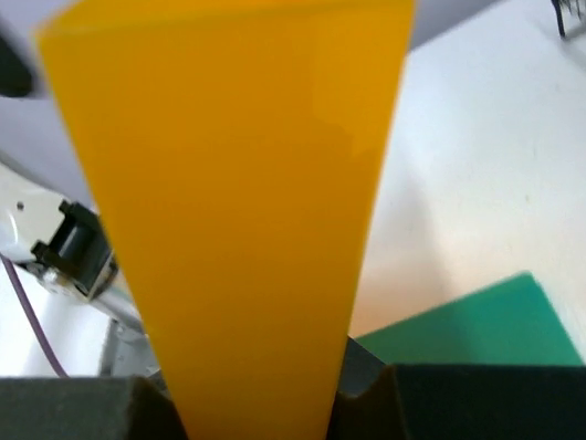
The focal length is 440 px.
| Euclidean the spot at [422, 21]–the spot at [403, 150] (cm) | 21 |
| range to the spot at [575, 378] (cm) | 4 |
| the spot at [422, 21] z distance from camera (cm) | 56 |
| estimated depth of the spot at [403, 150] (cm) | 47 |
| the spot at [401, 219] camera range (cm) | 41 |
| depth reading for the spot at [367, 333] (cm) | 36 |
| closer to viewer the spot at [366, 320] vs the spot at [481, 42] | spot at [366, 320] |
| true distance the spot at [367, 333] to the spot at [481, 42] (cm) | 38 |
